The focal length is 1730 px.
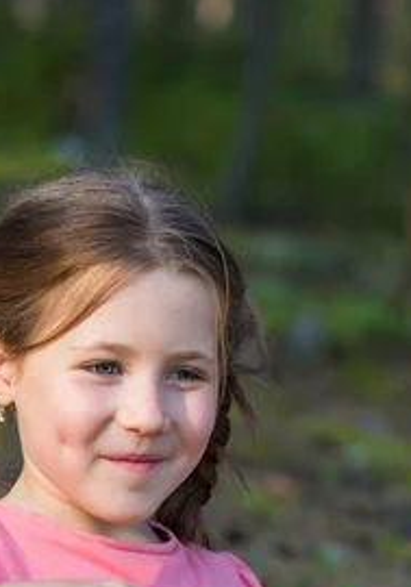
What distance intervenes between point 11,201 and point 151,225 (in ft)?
1.02

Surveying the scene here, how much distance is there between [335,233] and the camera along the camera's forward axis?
56.1ft

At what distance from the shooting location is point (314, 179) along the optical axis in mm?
18509

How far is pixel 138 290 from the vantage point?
8.03 feet

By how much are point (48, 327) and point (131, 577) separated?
0.39m

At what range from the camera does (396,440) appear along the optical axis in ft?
33.6

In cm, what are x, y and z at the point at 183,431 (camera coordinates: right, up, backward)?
(-3, -19, -243)

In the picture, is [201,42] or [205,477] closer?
[205,477]

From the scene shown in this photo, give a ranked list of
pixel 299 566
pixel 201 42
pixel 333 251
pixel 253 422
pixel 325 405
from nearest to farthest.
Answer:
pixel 253 422, pixel 299 566, pixel 325 405, pixel 333 251, pixel 201 42

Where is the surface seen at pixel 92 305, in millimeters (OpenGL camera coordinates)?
(-159, -17, -2438)

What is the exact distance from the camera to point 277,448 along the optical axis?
9377 millimetres

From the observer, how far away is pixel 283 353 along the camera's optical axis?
1174cm

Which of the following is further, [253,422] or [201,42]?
[201,42]

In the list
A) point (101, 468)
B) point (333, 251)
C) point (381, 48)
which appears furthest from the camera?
point (381, 48)

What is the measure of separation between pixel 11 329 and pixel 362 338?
991 centimetres

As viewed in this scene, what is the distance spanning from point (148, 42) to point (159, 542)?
19809 millimetres

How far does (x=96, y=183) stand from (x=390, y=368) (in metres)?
9.44

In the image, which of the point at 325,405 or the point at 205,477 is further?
the point at 325,405

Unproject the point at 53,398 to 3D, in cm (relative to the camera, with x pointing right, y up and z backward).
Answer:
(-22, -15, -245)

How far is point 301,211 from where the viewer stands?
17725mm

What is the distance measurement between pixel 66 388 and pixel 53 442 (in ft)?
0.29

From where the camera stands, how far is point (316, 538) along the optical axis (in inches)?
304

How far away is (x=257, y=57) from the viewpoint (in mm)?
16086
